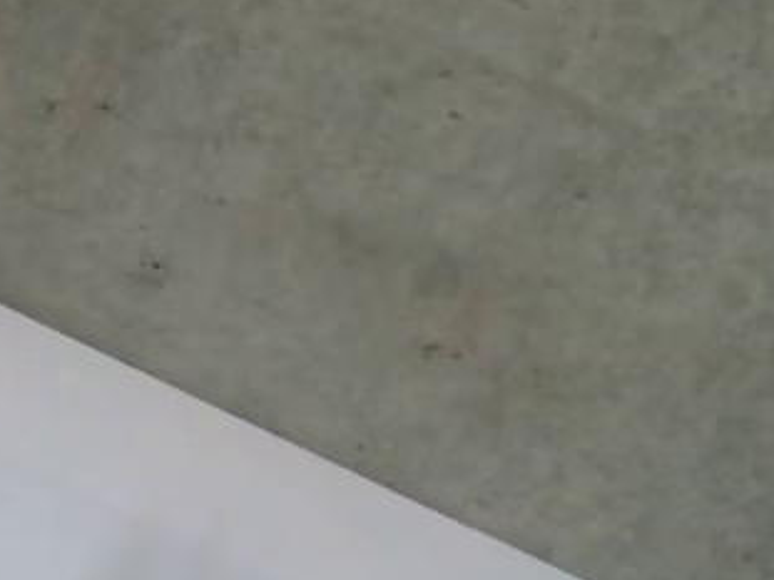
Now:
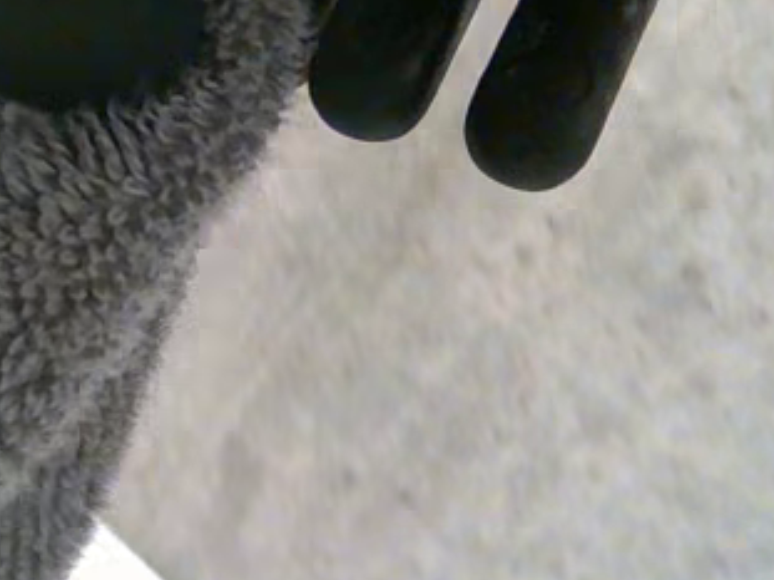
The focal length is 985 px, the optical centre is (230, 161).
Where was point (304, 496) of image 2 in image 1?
[12, 134]
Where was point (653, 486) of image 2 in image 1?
[323, 34]
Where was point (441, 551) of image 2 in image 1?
[149, 147]
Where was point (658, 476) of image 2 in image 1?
[325, 23]
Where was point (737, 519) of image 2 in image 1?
[398, 43]
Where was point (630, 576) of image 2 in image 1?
[317, 120]
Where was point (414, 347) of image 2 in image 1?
out of view
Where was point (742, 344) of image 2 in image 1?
out of view
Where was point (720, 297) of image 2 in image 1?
out of view
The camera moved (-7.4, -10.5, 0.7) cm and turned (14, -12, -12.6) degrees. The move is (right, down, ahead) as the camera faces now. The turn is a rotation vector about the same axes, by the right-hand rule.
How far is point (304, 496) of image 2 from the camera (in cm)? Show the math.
In image 1: (12, 134)
Lens distortion: small
Corrected for the turn = (12, 134) rotated by (-14, 12, 12.6) degrees = (204, 350)
Parallax in y = 350 − 496 = -146 px
Pixels from centre = 350 − 161 = 189 px
Depth = (focal length × move down − pixels from centre × move ahead) / parallax = (985 × (-10.5) − 189 × 0.7) / (-146) = (-10342.5 − 132.3) / (-146) = -10474.8 / (-146) = 71.7 cm
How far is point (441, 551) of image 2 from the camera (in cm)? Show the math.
In image 1: (149, 147)
Lens distortion: small
Corrected for the turn = (149, 147) rotated by (-14, 12, 12.6) degrees = (334, 396)
Parallax in y = 396 − 551 = -155 px
Pixels from centre = 396 − 161 = 235 px
Depth = (focal length × move down − pixels from centre × move ahead) / parallax = (985 × (-10.5) − 235 × 0.7) / (-155) = (-10342.5 − 164.5) / (-155) = -10507 / (-155) = 67.8 cm
